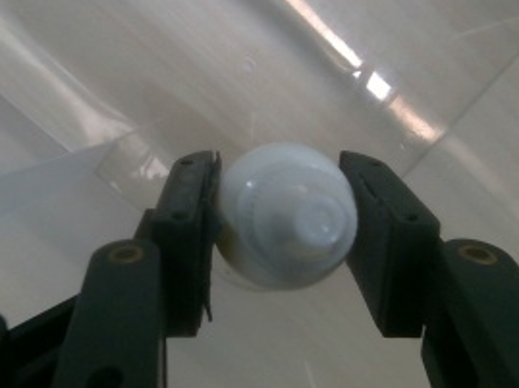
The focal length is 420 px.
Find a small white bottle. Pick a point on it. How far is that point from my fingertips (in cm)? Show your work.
Where the fingertips would meet: at (269, 180), depth ≈ 11.2 cm
Small white bottle: at (286, 207), depth ≈ 7.9 cm
Ahead = object depth - fingertip depth = 7.9 - 11.2 = -3.3 cm
Right of the fingertips ≈ 0.1 cm
Down from the fingertips ≈ 0.3 cm
Straight-line distance = sqrt(ahead^2 + right^2 + down^2) = sqrt((-3.3)^2 + 0.1^2 + 0.3^2) = 3.3 cm
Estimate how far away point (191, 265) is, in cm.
7.4
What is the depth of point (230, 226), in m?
0.086
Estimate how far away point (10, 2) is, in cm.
15.3
